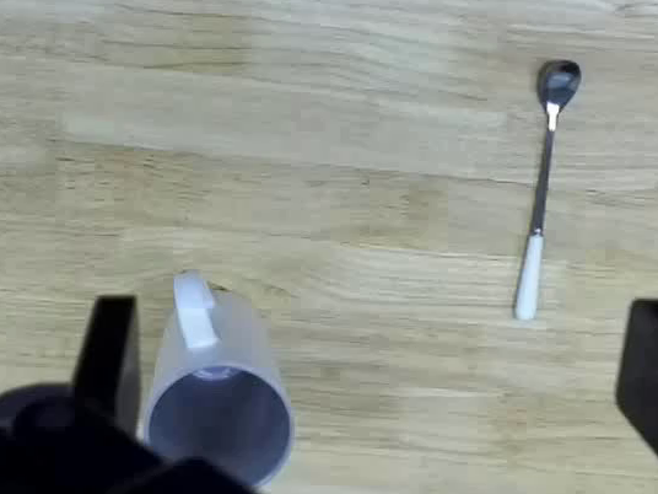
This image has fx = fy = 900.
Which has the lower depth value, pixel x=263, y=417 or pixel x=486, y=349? pixel x=263, y=417
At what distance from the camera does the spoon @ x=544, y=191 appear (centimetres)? 61.0cm
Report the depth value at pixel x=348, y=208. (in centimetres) 60.1cm
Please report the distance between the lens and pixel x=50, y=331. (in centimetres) 60.1cm
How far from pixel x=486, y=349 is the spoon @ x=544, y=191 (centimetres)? 11.9cm
